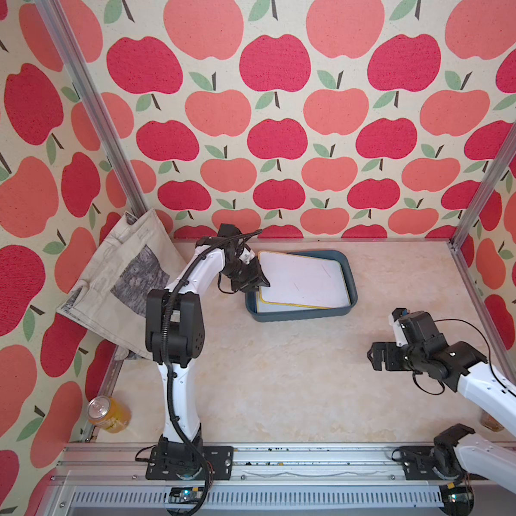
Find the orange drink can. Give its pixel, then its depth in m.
(114, 415), 0.741 m
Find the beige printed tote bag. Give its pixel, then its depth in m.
(144, 261), 0.906 m
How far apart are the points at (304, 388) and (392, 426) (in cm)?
24.4
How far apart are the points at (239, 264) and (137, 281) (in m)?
0.312
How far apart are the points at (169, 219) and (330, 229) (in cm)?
62.3
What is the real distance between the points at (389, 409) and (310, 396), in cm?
21.2
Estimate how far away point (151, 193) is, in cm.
110.8
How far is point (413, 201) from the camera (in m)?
1.147
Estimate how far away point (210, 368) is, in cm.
92.6
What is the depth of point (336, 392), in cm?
86.6
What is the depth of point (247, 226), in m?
1.223
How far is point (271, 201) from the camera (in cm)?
114.4
